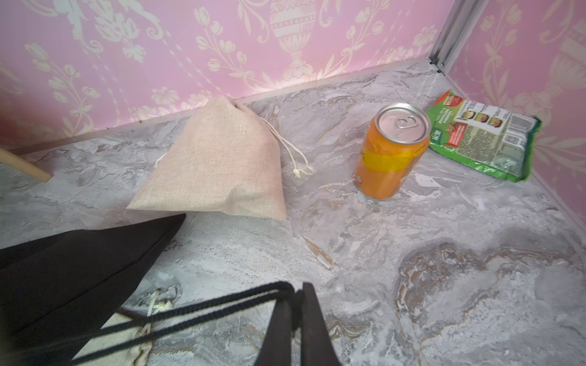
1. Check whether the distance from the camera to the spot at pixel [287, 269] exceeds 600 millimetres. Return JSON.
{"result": false}
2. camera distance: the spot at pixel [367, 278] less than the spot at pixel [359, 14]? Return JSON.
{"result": true}
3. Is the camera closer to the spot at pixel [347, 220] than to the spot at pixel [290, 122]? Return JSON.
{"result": true}
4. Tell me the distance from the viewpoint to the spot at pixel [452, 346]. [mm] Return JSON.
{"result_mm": 215}
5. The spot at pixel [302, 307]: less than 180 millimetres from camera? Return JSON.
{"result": true}
